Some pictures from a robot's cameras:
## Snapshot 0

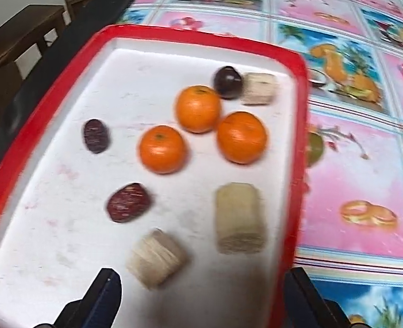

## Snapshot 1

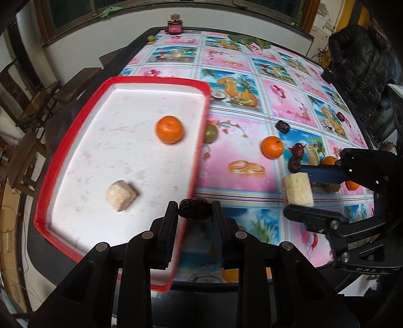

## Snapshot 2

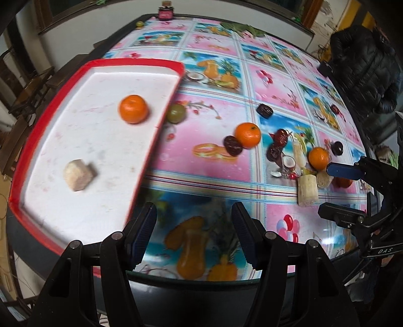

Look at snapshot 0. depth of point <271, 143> 22.7 centimeters.
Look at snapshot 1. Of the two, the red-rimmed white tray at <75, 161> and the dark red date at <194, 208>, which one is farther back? The red-rimmed white tray.
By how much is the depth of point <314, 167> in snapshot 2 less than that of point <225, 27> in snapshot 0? 13.5 centimeters.
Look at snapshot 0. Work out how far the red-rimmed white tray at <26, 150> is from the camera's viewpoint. 20.2 centimeters.
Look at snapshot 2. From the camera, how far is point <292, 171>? 18.9 centimeters.
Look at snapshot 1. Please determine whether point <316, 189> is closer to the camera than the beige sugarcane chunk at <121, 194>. No.
